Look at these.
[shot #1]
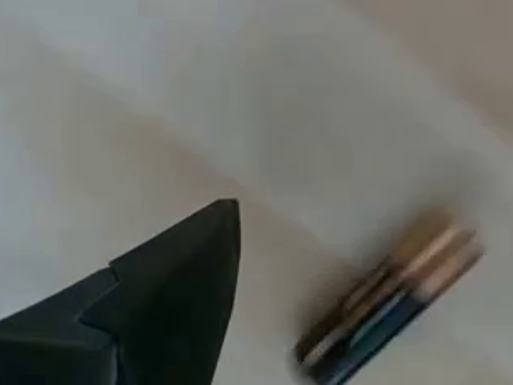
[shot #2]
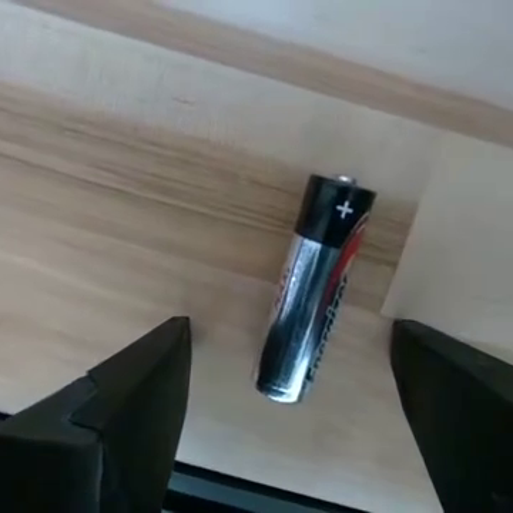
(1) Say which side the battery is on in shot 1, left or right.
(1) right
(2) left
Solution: (1)
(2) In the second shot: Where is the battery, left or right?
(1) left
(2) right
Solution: (2)
